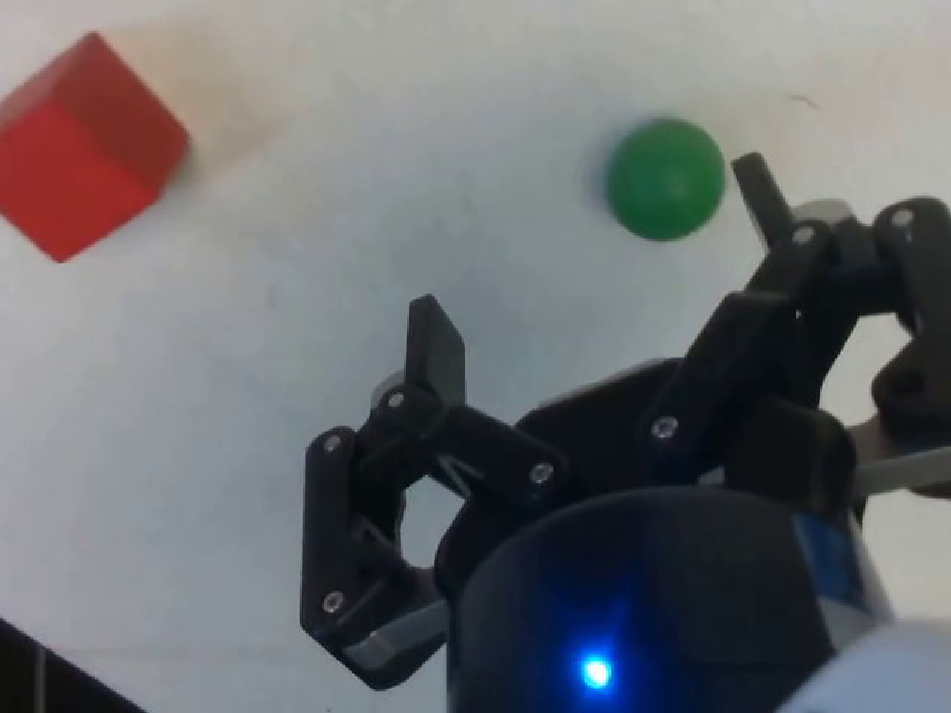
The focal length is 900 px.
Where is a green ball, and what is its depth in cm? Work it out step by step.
Pixel: (669, 170)
Opposite edges: (666, 119), (666, 239)
Size in pixels = 239 − 119 = 120 px
Actual size ≈ 4.2 cm
Depth = focal length × actual size / size in pixels = 900 × 4.2 / 120 = 31.5 cm
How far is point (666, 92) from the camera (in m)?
0.33
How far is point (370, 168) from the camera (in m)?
0.35
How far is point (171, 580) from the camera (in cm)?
54.6
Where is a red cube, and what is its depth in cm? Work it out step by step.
Pixel: (94, 147)
Opposite edges: (22, 86), (131, 218)
Size in pixels = √((131 − 22)² + (218 − 86)²) = 171 px
Actual size ≈ 6.0 cm
Depth = focal length × actual size / size in pixels = 900 × 6.0 / 171 = 31.6 cm
